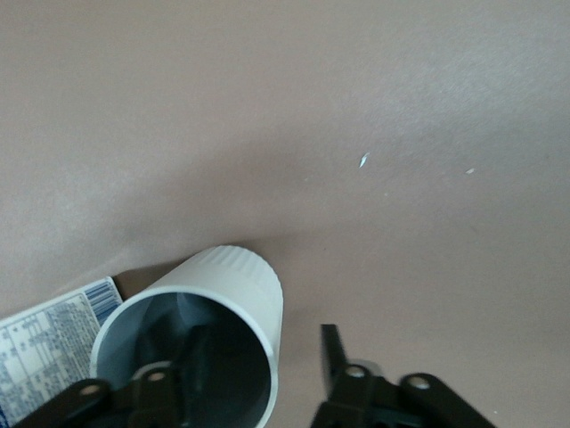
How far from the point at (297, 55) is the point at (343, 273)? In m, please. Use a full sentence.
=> The estimated distance from the point at (297, 55) to the point at (343, 273) is 0.143 metres.
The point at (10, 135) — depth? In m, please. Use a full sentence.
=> Measured from the camera, the point at (10, 135) is 0.229 metres away.
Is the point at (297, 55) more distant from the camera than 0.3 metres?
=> no
